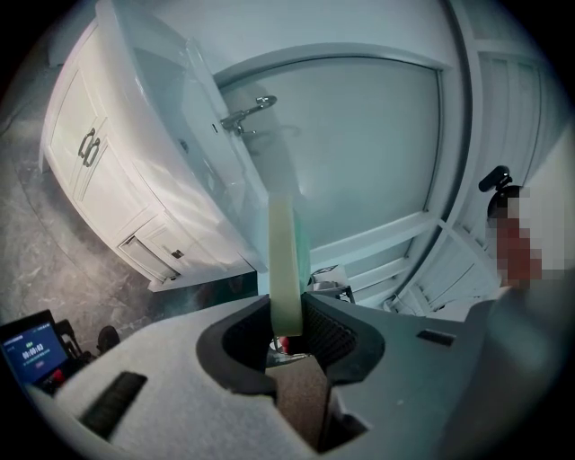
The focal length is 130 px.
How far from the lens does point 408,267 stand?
1888mm

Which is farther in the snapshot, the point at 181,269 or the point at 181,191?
the point at 181,269

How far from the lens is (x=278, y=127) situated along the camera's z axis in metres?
0.683

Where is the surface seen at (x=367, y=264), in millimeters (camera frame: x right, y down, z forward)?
(1229, 551, 1883)

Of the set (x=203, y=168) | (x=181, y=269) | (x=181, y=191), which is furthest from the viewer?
(x=203, y=168)

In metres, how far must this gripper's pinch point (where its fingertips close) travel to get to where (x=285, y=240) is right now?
0.045

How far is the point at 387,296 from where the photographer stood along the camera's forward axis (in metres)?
2.729

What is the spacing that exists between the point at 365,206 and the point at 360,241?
399mm

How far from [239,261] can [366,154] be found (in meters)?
1.072

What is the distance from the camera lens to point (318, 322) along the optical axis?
78 millimetres

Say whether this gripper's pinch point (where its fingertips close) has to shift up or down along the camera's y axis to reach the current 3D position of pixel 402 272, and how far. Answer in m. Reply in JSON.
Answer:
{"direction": "down", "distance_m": 0.793}

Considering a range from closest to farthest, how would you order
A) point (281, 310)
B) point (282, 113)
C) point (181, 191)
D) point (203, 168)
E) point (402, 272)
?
point (281, 310) < point (181, 191) < point (203, 168) < point (282, 113) < point (402, 272)

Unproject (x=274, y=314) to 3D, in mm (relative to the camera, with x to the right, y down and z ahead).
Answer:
(-10, 64, 91)

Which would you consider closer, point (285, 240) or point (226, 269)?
point (285, 240)

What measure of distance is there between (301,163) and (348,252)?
38.51 inches

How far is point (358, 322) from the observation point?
0.059 m

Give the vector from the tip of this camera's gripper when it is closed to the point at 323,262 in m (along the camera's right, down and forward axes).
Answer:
(0.353, 0.289, 1.211)

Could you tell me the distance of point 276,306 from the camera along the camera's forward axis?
0.302 feet

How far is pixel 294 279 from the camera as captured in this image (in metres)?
0.099

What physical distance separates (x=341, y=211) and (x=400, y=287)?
9.734ft

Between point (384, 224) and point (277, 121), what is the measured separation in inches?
57.61

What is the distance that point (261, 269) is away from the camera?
0.493m

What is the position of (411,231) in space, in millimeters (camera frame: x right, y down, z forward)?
(1449, 28, 1267)

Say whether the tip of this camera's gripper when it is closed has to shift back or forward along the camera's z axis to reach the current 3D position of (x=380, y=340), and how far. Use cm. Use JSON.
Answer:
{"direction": "back", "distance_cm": 6.8}

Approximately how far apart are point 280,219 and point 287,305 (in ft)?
0.234

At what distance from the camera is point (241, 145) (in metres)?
0.577

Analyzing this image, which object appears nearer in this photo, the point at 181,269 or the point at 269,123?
the point at 181,269
